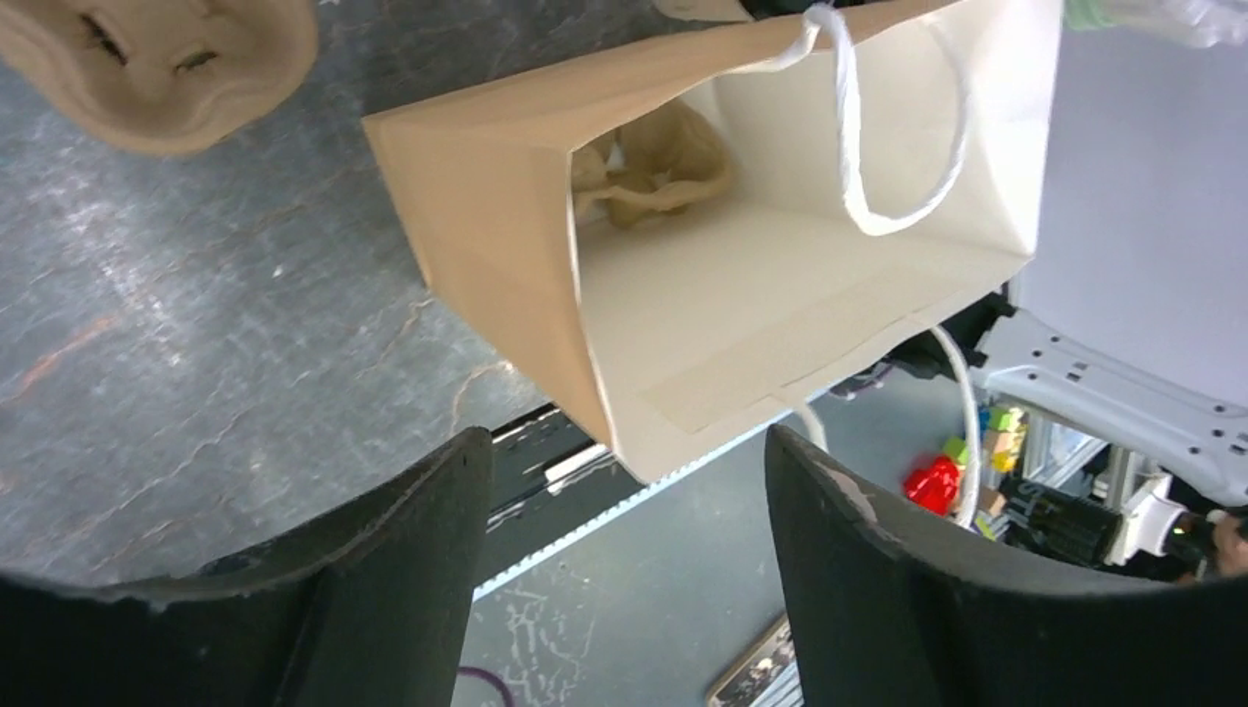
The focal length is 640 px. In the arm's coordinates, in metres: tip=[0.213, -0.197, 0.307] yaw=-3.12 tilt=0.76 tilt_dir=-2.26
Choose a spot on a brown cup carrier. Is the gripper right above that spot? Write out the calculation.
Brown cup carrier: pixel (162, 72)
Going straight down, the gripper lands at: (373, 252)
Offset right in the image ≈ -0.086 m
Offset up in the image ≈ 0.096 m
Image right, in the arm's axes = (cos(yaw), sin(yaw)) = (cos(-3.12), sin(-3.12)) = (-1.000, -0.022)
Image up, in the arm's axes = (-sin(yaw), cos(yaw)) = (0.022, -1.000)
Move = offset right × image right + offset up × image up = -0.086 × (-1.000, -0.022) + 0.096 × (0.022, -1.000) = (0.088, -0.094) m
Goal = tip + move = (0.213, -0.197) + (0.088, -0.094) = (0.301, -0.291) m
Distance to move = √(0.088² + (-0.094)²) = 0.129 m
Lined up (within 0.02 m)? 0.129 ≥ 0.02, so no
